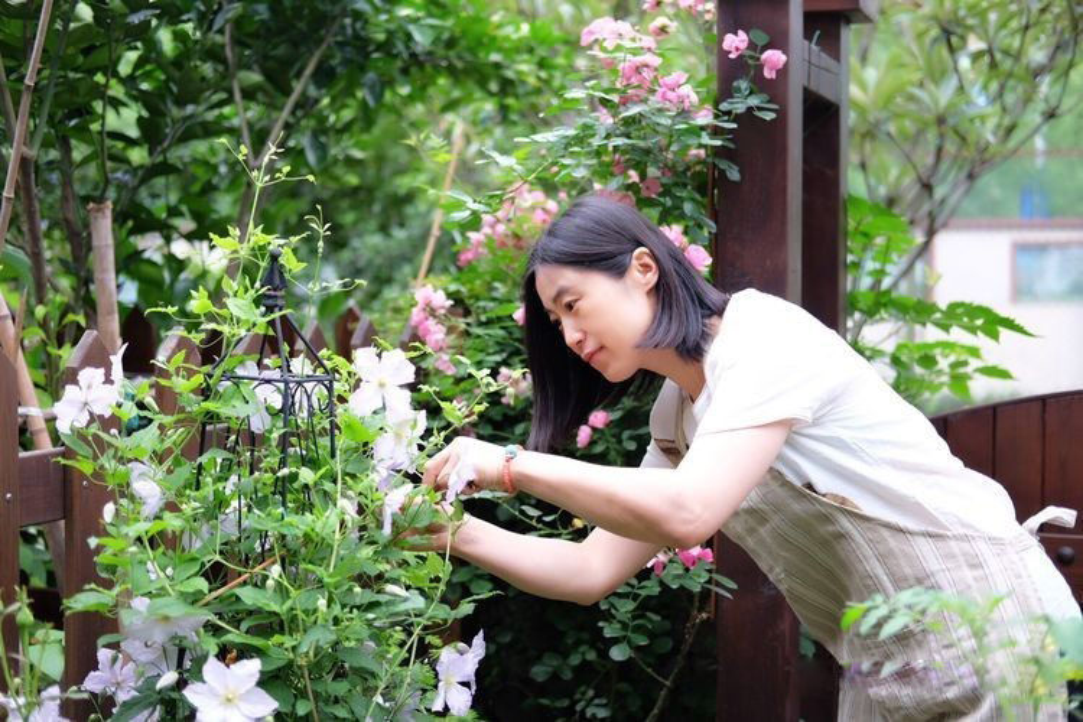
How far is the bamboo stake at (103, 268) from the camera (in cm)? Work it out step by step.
Edges: (101, 202), (110, 353)
Actual size ≈ 26.8 cm
Size in pixels = √((110 − 101)² + (353 − 202)²) = 151 px
Focal length ≈ 1330 px
Depth = focal length × actual size / size in pixels = 1330 × 26.8 / 151 = 236.1 cm
